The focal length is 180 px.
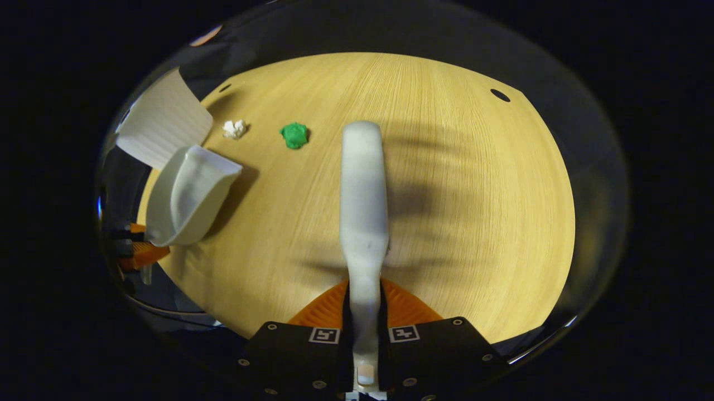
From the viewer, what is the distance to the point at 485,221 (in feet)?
0.497

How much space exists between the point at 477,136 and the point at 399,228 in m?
0.173

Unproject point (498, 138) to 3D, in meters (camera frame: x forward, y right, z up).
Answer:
(0.168, 0.199, 0.123)

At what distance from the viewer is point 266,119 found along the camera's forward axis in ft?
0.727

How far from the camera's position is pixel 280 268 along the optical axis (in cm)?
17.2

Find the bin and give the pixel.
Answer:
(161, 133)

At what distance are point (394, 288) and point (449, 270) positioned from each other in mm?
68

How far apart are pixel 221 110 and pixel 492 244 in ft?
1.783

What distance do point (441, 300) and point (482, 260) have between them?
0.061 meters

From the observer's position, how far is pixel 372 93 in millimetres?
210

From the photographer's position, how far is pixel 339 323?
0.084 metres

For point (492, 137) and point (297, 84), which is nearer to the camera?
point (492, 137)

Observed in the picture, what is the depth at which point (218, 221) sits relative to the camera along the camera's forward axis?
0.195 meters

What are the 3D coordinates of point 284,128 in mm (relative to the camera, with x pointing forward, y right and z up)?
(182, -80, 119)

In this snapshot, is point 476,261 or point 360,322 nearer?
point 360,322

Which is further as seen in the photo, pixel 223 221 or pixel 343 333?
pixel 223 221

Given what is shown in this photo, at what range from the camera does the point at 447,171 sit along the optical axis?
167 mm

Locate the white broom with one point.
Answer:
(363,189)

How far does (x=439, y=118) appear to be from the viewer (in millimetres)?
185

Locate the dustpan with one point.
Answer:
(186,195)
